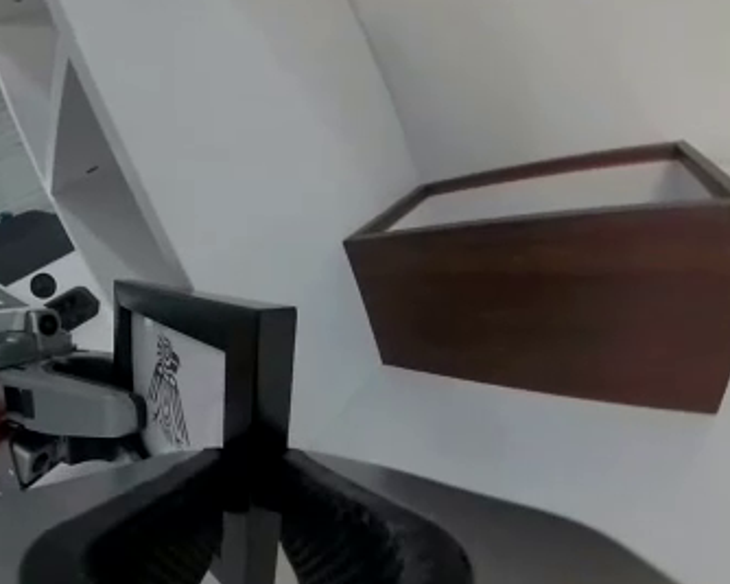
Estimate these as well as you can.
1. Tell which is farther away: the spot at pixel x=130, y=375 or the spot at pixel x=444, y=106.
The spot at pixel x=444, y=106.
2. Could you estimate how far the spot at pixel x=359, y=235 is from the camera? (in millimeters) A rough figure will do.
Around 214 mm.
3. depth of the spot at pixel x=250, y=565
(in millimeters) A rough figure will do.
Around 96 mm.
4. How far is the spot at pixel x=272, y=66 to the spot at pixel x=130, y=375? (in millimeters) A rough figure will do.
Around 198 mm.
5. How far apart are the spot at pixel x=359, y=235 and the spot at pixel x=444, y=106 in real space, point to point? (in millimeters) A rough figure will do.
Around 151 mm.
